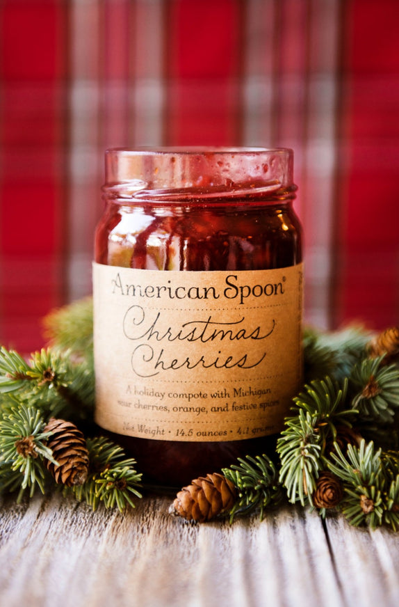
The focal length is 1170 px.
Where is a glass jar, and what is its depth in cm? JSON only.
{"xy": [196, 306], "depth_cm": 42.0}
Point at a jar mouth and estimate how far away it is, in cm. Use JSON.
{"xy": [199, 168], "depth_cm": 42.6}
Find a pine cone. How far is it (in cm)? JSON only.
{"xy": [67, 452], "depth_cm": 41.6}
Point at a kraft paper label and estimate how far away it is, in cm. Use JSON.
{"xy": [195, 351], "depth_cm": 42.3}
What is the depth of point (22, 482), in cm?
42.7
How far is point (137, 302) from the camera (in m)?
0.427
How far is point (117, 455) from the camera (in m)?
0.425
